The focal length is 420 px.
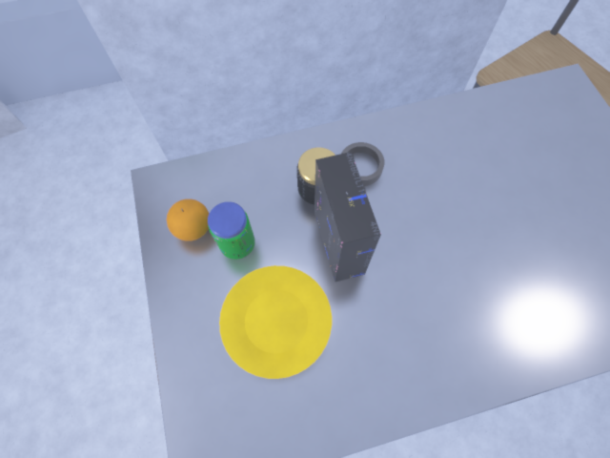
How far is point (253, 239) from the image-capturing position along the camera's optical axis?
0.81 metres

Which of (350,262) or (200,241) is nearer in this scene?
(350,262)

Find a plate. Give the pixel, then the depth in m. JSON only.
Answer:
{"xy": [275, 322], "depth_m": 0.776}

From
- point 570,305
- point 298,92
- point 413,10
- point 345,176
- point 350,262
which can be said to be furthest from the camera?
point 298,92

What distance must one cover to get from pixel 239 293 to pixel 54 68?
5.989 ft

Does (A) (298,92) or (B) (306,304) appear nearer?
(B) (306,304)

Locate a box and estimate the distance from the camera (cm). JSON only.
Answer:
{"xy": [344, 217], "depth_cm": 64.1}

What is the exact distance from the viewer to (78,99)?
210.0 cm

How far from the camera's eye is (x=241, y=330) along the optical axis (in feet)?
2.52

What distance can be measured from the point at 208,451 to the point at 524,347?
23.11 inches

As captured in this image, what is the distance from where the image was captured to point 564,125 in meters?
0.95

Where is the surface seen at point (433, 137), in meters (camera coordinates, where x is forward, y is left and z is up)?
(0.943, -0.291, 0.207)

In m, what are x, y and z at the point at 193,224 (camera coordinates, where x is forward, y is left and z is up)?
(0.790, 0.211, 0.008)

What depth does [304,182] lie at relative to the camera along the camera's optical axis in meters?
0.81

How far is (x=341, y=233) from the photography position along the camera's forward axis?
2.069ft

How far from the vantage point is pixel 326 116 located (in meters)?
1.48

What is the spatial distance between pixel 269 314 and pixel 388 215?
318 mm

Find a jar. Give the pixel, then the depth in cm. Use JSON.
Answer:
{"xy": [232, 230], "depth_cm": 72.5}

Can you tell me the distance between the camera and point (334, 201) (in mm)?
652

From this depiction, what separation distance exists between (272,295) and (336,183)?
0.870ft
